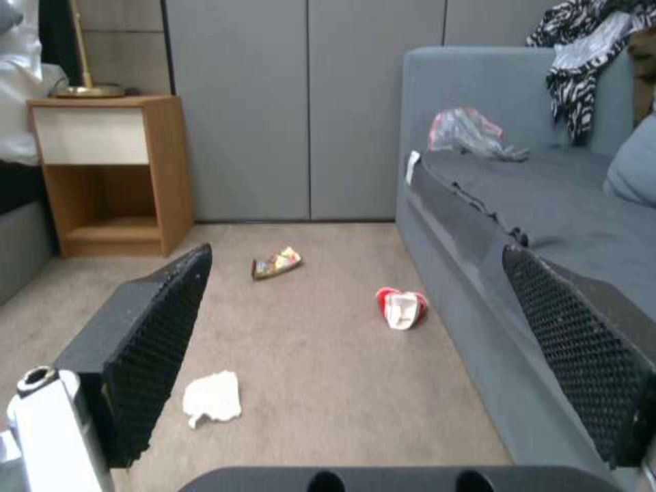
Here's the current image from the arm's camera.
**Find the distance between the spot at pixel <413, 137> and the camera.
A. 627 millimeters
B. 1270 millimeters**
B.

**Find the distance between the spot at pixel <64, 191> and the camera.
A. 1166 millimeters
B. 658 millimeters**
A.

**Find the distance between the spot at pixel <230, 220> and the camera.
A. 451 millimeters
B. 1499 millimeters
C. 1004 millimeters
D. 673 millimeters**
B.

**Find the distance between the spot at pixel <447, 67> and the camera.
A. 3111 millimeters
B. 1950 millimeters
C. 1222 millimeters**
C.

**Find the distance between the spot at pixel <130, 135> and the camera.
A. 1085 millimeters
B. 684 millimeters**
A.

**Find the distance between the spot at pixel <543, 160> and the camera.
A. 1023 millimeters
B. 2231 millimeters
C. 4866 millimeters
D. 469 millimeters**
A.

